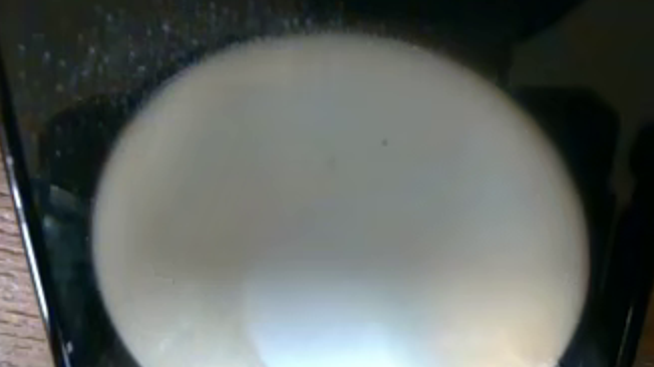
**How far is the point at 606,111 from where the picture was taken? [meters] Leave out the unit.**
0.070

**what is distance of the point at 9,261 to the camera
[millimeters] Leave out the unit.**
88

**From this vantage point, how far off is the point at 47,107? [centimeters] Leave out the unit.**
7.7

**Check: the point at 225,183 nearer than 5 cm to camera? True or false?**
false

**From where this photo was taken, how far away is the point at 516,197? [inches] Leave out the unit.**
2.9

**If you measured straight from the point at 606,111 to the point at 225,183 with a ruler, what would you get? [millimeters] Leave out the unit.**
44

